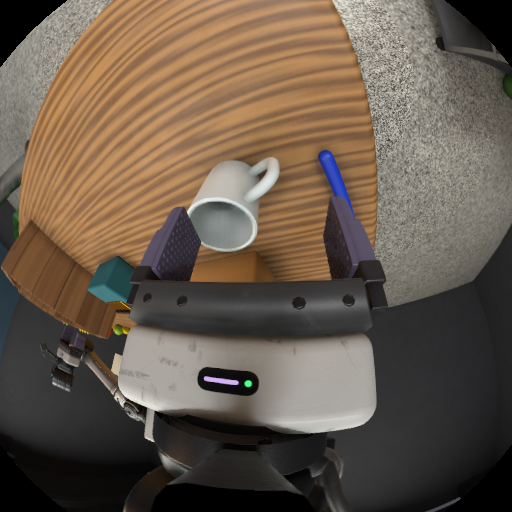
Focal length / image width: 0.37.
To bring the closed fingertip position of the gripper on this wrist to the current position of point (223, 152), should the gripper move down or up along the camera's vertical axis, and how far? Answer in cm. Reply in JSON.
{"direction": "up", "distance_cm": 9.6}

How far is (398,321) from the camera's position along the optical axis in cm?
234.6

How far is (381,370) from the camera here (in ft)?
6.72

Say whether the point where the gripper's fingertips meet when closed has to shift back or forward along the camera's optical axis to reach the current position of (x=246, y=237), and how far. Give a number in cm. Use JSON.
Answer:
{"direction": "forward", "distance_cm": 6.8}

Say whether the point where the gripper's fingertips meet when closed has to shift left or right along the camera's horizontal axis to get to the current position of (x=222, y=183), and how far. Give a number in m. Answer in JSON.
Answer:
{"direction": "left", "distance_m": 0.031}

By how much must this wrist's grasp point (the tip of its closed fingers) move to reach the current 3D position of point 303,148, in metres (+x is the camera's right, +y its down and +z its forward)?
(0.052, -0.096, 0.057)

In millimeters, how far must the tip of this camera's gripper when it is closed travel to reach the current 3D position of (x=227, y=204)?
130

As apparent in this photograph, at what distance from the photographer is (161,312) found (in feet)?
0.22

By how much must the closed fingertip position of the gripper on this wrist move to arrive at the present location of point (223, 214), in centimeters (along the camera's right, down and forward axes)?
(-4.1, -2.8, 10.3)

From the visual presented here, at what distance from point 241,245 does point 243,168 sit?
3.33 inches

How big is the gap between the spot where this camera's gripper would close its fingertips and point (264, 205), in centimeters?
13.6

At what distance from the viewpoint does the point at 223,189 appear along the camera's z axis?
15.9cm

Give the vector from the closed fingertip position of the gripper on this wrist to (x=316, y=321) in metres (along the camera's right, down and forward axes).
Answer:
(0.019, 0.045, -0.072)

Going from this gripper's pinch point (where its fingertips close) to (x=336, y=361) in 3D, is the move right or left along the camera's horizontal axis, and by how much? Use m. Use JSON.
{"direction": "right", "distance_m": 0.023}

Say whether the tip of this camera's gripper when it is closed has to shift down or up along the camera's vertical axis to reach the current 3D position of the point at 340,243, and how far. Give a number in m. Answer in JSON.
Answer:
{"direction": "down", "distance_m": 0.018}

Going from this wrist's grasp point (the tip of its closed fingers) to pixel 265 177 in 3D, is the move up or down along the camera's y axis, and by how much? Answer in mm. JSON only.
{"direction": "up", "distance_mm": 41}

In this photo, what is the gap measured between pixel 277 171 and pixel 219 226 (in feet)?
0.32

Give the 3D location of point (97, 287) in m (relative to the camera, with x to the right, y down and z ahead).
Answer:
(-0.376, 0.075, 0.341)

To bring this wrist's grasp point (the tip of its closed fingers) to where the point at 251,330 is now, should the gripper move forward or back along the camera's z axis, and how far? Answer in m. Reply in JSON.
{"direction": "back", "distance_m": 0.071}

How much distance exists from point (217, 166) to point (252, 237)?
9.4 cm
